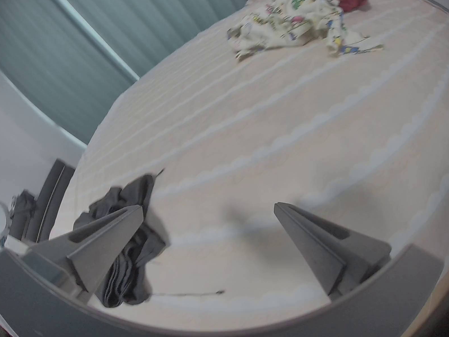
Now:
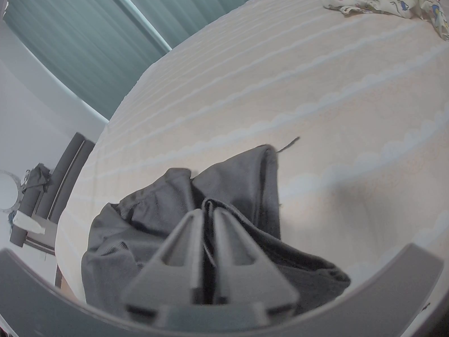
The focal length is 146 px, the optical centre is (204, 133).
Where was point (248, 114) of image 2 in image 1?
[152, 153]
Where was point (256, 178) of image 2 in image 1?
[140, 190]
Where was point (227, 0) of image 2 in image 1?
[184, 31]
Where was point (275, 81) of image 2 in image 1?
[170, 130]
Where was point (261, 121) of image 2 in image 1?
[155, 158]
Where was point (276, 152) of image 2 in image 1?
[154, 177]
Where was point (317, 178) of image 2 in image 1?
[164, 190]
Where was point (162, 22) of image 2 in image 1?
[129, 54]
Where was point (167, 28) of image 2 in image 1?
[135, 60]
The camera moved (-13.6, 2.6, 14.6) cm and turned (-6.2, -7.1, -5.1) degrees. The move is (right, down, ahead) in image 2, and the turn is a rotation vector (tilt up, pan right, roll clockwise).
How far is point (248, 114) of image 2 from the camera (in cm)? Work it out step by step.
Same point in image 1: (152, 153)
Lens distortion: small
With the camera's turn undone = (152, 153) rotated by (6.2, 7.1, 5.1) degrees = (171, 133)
Shift in x = 171 - 248 = -77 px
Pixels from centre = 171 - 204 = -33 px
Depth = (focal length * move right - pixels from centre * move ahead) / shift = (146 * (-13.6) - (-33) * 14.6) / (-77) = (-1985.6 - (-481.8)) / (-77) = -1503.8 / (-77) = 19.5 cm
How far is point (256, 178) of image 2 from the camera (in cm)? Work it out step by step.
Same point in image 1: (140, 190)
Lens distortion: too large to triangulate
Depth by eye: about 11.8 cm
